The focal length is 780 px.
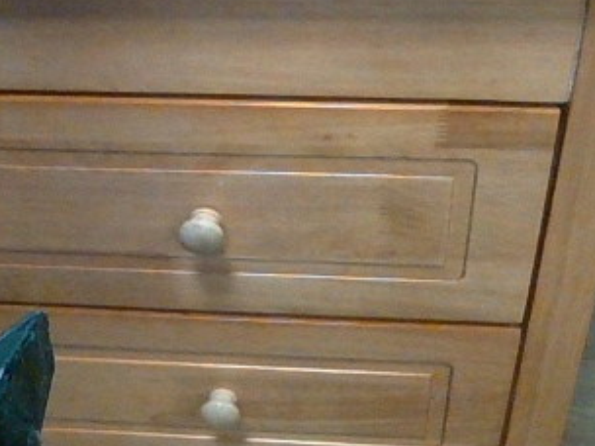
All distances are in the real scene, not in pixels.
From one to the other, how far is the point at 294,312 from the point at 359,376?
68 millimetres

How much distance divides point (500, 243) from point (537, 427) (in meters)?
0.160

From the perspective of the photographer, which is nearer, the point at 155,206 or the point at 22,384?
the point at 22,384

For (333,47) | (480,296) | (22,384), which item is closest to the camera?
(22,384)

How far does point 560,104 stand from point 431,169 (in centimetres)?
7.3

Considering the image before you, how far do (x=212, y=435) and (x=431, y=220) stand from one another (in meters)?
0.235

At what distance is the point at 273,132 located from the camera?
406 mm

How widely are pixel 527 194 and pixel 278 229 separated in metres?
0.137

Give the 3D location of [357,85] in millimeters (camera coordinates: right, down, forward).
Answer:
(30, -69, 388)

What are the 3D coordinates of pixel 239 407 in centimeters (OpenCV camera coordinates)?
(-3.9, 12.3, 53.5)

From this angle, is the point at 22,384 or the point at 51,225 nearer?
the point at 22,384

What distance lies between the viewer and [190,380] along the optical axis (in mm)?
522

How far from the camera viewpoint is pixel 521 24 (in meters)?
0.361

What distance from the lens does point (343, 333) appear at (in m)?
0.487

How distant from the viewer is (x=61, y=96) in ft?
1.332

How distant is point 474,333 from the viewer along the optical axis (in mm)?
480

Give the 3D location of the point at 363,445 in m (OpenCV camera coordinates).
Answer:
(0.045, 0.152, 0.552)

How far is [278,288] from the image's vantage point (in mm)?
469

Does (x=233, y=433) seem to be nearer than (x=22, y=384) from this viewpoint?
No

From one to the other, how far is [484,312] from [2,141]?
29.2 centimetres

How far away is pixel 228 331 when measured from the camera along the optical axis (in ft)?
1.617

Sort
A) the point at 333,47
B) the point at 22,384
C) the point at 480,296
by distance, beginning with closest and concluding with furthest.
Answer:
the point at 22,384
the point at 333,47
the point at 480,296

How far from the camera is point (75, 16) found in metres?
0.375
